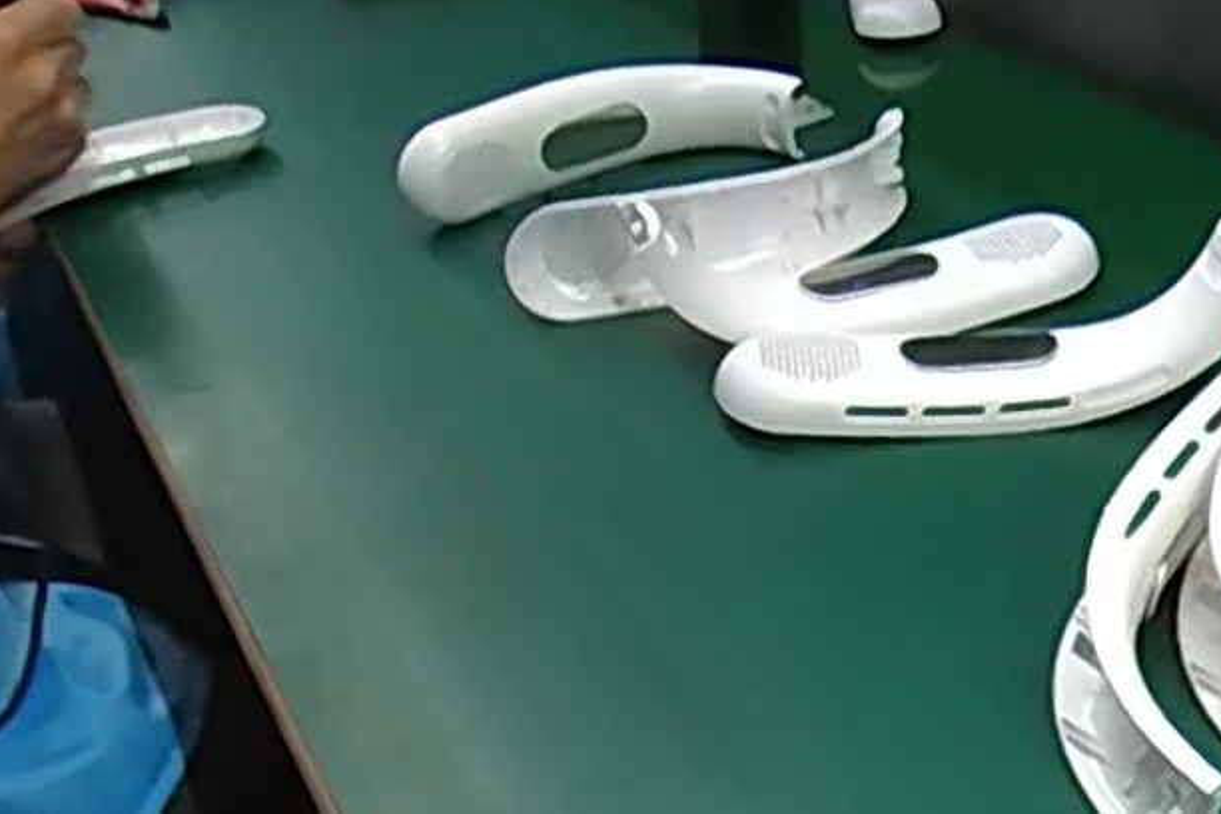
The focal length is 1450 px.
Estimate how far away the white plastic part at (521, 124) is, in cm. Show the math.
Edge pixels: (400, 190), (826, 108)
Actual size ~ 21.8 cm
Apparent size = sqrt((826 - 400)**2 + (190 - 108)**2) = 434 px
Distance from the camera = focal length * actual size / apparent size = 1450 * 21.8 / 434 = 72.8 cm
